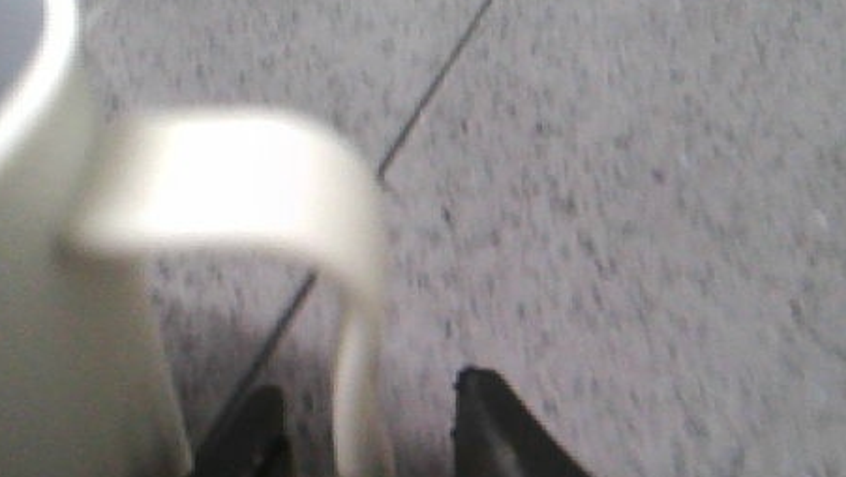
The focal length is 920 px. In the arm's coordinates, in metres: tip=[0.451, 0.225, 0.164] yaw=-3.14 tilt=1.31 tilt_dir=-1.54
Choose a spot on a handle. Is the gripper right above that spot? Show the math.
Handle: at (331, 258)
Where the gripper would land: (382, 450)
Error right in the image ≈ 0.002 m
Error up in the image ≈ -0.025 m (as if seen from straight overhead; perspective puts the point's pixel above the landing spot)
Image right, in the arm's axes = (cos(yaw), sin(yaw)) = (cos(-3.14), sin(-3.14)) = (-1.000, -0.002)
Image up, in the arm's axes = (-sin(yaw), cos(yaw)) = (0.002, -1.000)
Move = error right × image right + error up × image up = 0.002 × (-1.000, -0.002) + (-0.025) × (0.002, -1.000) = (-0.002, 0.025) m
New position = tip + move = (0.451, 0.225) + (-0.002, 0.025) = (0.449, 0.250) m
Distance to move = √((-0.002)² + 0.025²) = 0.025 m
Lined up (within 0.02 m)? 0.025 ≥ 0.02, so no
